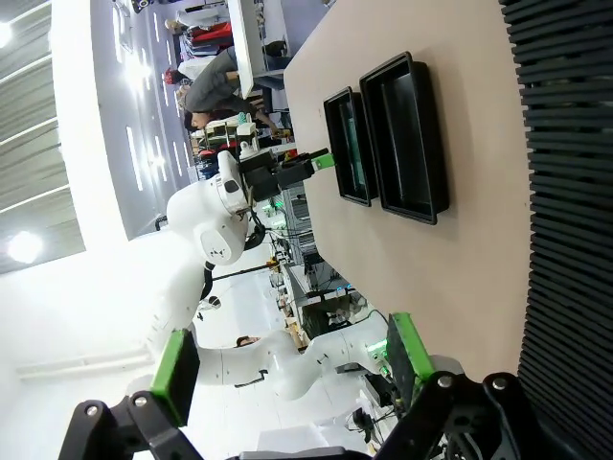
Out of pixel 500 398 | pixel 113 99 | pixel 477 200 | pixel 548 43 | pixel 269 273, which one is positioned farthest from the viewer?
pixel 113 99

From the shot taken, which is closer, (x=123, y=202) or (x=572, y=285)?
(x=572, y=285)

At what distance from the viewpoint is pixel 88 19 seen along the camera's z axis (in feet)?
9.868

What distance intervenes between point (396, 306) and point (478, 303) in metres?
0.245

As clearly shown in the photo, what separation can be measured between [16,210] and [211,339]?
10.422ft

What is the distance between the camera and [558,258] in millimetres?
207

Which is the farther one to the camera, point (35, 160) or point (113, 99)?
point (113, 99)

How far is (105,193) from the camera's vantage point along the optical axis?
12.206ft

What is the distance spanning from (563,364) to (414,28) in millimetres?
369

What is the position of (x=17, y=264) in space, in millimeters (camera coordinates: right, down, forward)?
(-3960, 367, 3520)

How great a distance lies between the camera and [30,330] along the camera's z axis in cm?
372.0

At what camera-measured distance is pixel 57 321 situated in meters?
3.846

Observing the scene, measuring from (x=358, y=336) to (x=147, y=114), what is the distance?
221.22 inches

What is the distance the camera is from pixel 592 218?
172mm

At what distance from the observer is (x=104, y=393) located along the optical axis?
3704 mm

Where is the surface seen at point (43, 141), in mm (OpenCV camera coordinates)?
(-3260, -1176, 3264)

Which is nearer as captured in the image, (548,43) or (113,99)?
(548,43)

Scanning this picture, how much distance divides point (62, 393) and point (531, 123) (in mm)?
5307

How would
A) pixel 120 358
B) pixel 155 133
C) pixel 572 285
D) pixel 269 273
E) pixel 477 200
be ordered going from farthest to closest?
pixel 155 133, pixel 120 358, pixel 269 273, pixel 477 200, pixel 572 285

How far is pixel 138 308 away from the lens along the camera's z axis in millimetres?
4190

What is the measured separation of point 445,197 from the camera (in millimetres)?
364

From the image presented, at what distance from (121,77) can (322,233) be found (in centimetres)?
470.0

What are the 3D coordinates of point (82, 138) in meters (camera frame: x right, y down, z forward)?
(-2.709, -1.182, 3.430)
